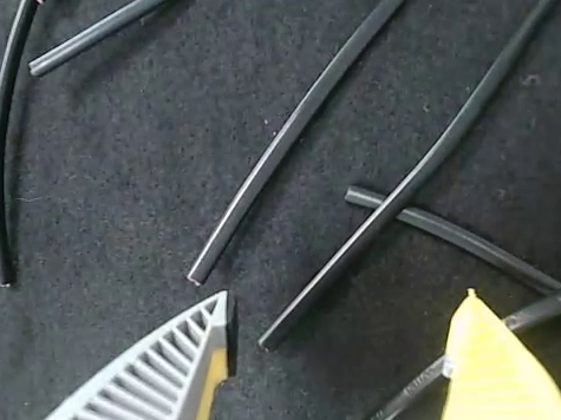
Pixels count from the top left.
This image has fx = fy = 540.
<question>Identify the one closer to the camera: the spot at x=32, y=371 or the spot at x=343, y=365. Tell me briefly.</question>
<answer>Going with the spot at x=343, y=365.</answer>
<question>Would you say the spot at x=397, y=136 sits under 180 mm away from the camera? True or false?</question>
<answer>true</answer>
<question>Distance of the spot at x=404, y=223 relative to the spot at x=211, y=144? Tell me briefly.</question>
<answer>About 56 mm apart.</answer>
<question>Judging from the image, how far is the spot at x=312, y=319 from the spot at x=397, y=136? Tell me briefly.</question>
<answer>Around 51 mm, point to point.</answer>
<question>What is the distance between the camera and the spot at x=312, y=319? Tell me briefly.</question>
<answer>Close to 138 mm.</answer>
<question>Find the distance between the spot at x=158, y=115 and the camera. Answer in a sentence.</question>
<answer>That's 154 mm.</answer>
